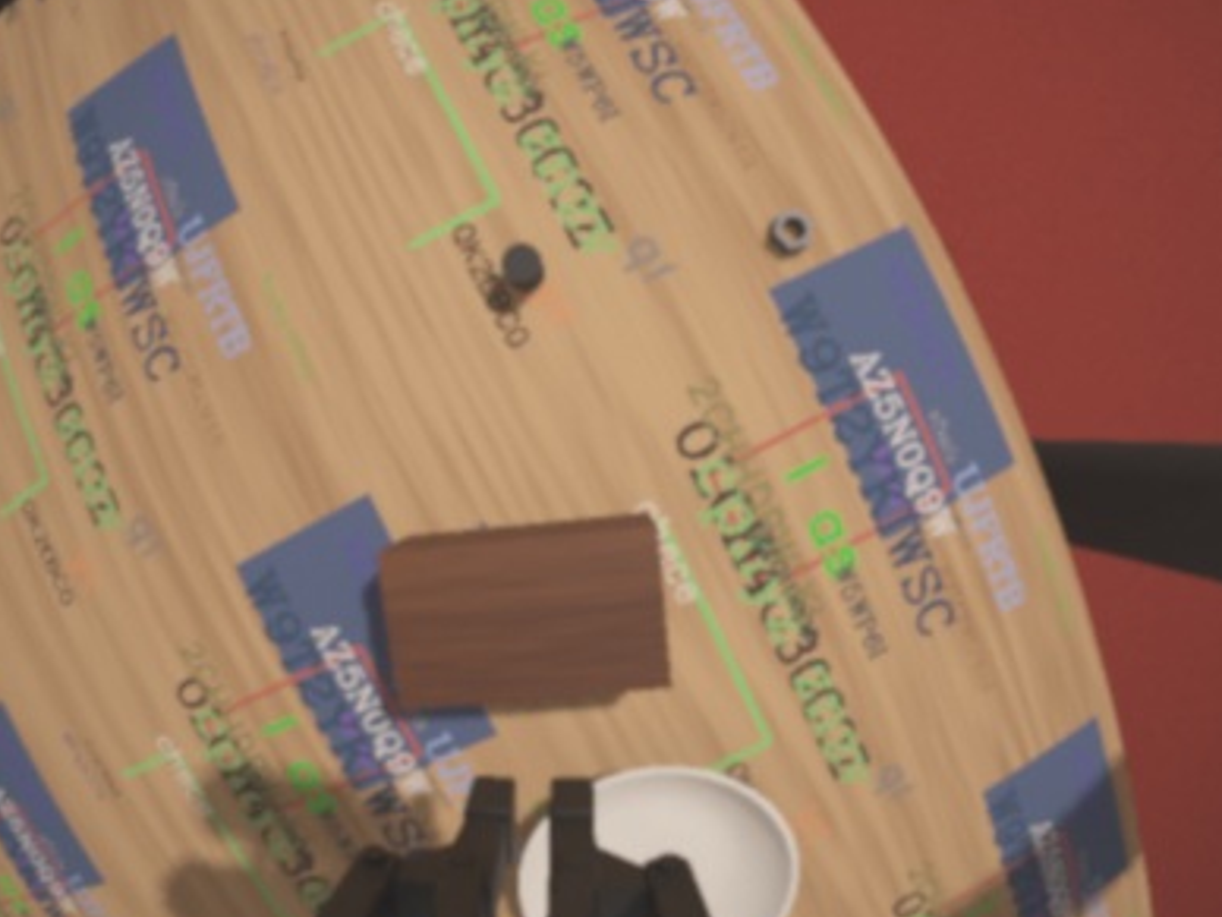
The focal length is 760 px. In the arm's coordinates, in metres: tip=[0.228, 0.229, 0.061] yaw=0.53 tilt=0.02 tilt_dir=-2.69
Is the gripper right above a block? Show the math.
Block: pixel (527, 612)
Spot straight below the gripper: (560, 650)
Gap right in the image: about -0.012 m
Gap up in the image: about 0.014 m
Image right, in the arm's axes = (cos(yaw), sin(yaw)) = (cos(0.53), sin(0.53)) = (0.863, 0.506)
Image up, in the arm's axes = (-sin(yaw), cos(yaw)) = (-0.506, 0.863)
Move = gap right * image right + gap up * image up = -0.012 * (0.863, 0.506) + 0.014 * (-0.506, 0.863) = (-0.017, 0.006) m
New position = tip + move = (0.228, 0.229) + (-0.017, 0.006) = (0.211, 0.235) m
Length of the move = sqrt((-0.017)^2 + 0.006^2) = 0.018 m
Lined up (within 0.02 m)? 0.018 < 0.02, so yes
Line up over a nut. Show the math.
Nut: pixel (792, 219)
Spot straight below the gripper: (560, 650)
Gap right in the image: about 0.096 m
Gap up in the image: about 0.170 m
Image right, in the arm's axes = (cos(yaw), sin(yaw)) = (cos(0.53), sin(0.53)) = (0.863, 0.506)
Image up, in the arm's axes = (-sin(yaw), cos(yaw)) = (-0.506, 0.863)
Move = gap right * image right + gap up * image up = 0.096 * (0.863, 0.506) + 0.170 * (-0.506, 0.863) = (-0.003, 0.195) m
New position = tip + move = (0.228, 0.229) + (-0.003, 0.195) = (0.225, 0.424) m
Length of the move = sqrt((-0.003)^2 + 0.195^2) = 0.195 m
Lined up already (within 0.02 m)? 0.195 >= 0.02, so no
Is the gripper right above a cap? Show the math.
Cap: pixel (524, 266)
Spot straight below the gripper: (560, 650)
Gap right in the image: about -0.016 m
Gap up in the image: about 0.144 m
Image right, in the arm's axes = (cos(yaw), sin(yaw)) = (cos(0.53), sin(0.53)) = (0.863, 0.506)
Image up, in the arm's axes = (-sin(yaw), cos(yaw)) = (-0.506, 0.863)
Move = gap right * image right + gap up * image up = -0.016 * (0.863, 0.506) + 0.144 * (-0.506, 0.863) = (-0.087, 0.116) m
New position = tip + move = (0.228, 0.229) + (-0.087, 0.116) = (0.141, 0.345) m
Length of the move = sqrt((-0.087)^2 + 0.116^2) = 0.145 m
Lined up (within 0.02 m)? 0.145 >= 0.02, so no
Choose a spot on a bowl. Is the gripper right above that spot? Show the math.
Bowl: pixel (697, 827)
Spot straight below the gripper: (560, 650)
Gap right in the image: about 0.059 m
Gap up in the image: about -0.099 m
Image right, in the arm's axes = (cos(yaw), sin(yaw)) = (cos(0.53), sin(0.53)) = (0.863, 0.506)
Image up, in the arm's axes = (-sin(yaw), cos(yaw)) = (-0.506, 0.863)
Move = gap right * image right + gap up * image up = 0.059 * (0.863, 0.506) + (-0.099) * (-0.506, 0.863) = (0.101, -0.056) m
New position = tip + move = (0.228, 0.229) + (0.101, -0.056) = (0.329, 0.173) m
Length of the move = sqrt(0.101^2 + (-0.056)^2) = 0.115 m
Lined up (within 0.02 m)? 0.115 >= 0.02, so no
